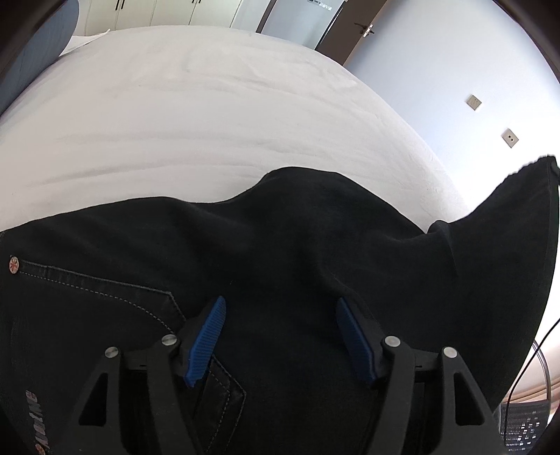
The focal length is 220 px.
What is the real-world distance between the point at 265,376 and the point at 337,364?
4.4cm

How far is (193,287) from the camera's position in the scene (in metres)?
0.12

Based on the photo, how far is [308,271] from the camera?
0.13 metres

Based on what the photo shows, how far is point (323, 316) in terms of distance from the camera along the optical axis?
0.13 metres

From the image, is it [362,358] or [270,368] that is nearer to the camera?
[362,358]

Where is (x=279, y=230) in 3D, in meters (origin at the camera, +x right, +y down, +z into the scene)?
(-0.001, -0.007, 0.145)

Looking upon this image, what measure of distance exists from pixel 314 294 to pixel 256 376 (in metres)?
0.06

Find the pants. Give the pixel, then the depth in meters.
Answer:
[280,245], 0.139 meters

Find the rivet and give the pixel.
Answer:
[14,264]

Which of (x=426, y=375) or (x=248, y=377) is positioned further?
(x=248, y=377)

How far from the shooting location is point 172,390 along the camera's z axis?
47mm

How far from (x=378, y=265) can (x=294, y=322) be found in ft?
0.30

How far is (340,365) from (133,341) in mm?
126

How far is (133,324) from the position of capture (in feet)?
0.32

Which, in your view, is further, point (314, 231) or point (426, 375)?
point (314, 231)

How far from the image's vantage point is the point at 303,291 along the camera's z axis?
0.427 ft

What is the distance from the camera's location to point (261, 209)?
0.15m

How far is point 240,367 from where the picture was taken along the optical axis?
110 millimetres

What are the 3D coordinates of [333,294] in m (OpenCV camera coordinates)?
(0.032, 0.033, 0.126)
